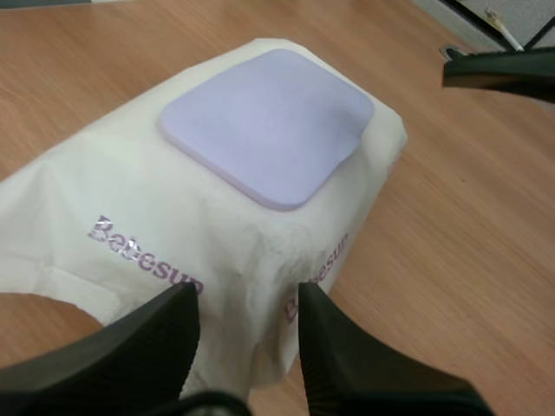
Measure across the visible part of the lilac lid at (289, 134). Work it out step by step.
True size ≈ 6.9 cm
Edge pixels: (209, 79), (337, 166)
Size in pixels = √((337 − 209)² + (166 − 79)²) = 155 px
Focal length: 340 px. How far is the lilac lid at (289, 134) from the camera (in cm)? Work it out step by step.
Depth = focal length × true size ÷ size in pixels = 340 × 6.9 ÷ 155 = 15.1 cm
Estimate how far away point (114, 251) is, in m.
0.11
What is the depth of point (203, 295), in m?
0.11
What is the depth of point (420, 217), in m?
0.27
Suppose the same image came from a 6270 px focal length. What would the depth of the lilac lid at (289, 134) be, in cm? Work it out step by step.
Depth = focal length × true size ÷ size in pixels = 6270 × 6.9 ÷ 155 = 279.1 cm
